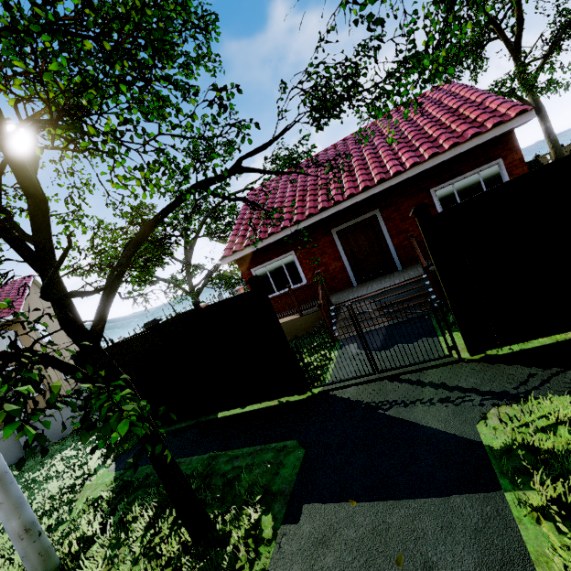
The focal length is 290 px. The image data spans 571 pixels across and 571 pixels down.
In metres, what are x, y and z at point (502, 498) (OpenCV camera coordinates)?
(1.95, 1.91, 2.61)

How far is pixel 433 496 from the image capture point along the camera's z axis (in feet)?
9.51

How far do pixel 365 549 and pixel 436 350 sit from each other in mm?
3294

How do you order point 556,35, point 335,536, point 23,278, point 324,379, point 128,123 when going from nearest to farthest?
point 128,123, point 335,536, point 324,379, point 556,35, point 23,278

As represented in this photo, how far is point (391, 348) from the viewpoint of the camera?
6.36m

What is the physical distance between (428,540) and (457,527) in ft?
0.90

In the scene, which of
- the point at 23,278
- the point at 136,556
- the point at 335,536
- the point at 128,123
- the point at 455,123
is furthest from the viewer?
the point at 23,278

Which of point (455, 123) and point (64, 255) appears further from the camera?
point (455, 123)

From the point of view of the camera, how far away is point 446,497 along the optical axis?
2834mm

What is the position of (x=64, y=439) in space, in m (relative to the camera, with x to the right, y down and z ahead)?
(-8.02, 5.59, 10.68)

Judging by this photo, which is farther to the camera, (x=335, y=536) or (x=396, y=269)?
(x=396, y=269)

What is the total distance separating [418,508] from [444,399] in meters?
1.71

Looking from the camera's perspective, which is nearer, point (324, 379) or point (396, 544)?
point (396, 544)

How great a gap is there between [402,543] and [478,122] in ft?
34.0

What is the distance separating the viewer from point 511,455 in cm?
296

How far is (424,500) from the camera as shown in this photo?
289cm

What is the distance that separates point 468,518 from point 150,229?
4.19 meters

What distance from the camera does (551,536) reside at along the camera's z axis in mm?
2177

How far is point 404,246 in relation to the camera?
9.93 metres

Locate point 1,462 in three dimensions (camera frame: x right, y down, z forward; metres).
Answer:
(-3.85, 2.40, 3.99)

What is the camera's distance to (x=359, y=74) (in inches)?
126

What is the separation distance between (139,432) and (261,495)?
336 cm

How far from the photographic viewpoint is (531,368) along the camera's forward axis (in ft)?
13.2
